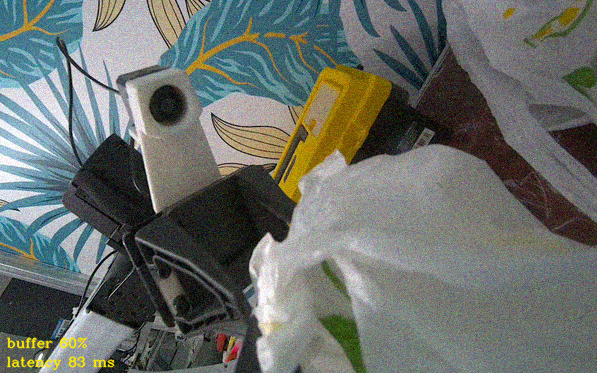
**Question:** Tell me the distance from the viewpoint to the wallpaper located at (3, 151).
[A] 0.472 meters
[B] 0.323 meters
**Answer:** [A]

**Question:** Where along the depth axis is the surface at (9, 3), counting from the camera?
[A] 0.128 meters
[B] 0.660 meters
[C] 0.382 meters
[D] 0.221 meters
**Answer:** [C]

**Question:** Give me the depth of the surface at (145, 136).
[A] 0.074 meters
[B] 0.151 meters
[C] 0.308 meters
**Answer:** [B]

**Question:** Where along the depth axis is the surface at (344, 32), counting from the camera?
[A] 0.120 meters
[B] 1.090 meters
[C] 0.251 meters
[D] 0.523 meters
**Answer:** [D]

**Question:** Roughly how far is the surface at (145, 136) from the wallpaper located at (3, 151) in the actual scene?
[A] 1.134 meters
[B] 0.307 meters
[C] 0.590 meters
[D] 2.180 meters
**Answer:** [C]

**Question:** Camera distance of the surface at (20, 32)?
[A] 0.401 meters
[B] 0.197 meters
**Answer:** [A]

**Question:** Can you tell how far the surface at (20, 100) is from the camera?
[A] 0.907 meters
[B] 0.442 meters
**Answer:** [B]

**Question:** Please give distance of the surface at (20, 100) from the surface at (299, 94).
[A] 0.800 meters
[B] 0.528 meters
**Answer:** [B]

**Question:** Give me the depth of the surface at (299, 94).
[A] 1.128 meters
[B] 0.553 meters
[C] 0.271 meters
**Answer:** [B]

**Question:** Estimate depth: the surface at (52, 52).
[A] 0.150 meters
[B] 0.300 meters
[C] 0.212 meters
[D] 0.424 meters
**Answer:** [D]

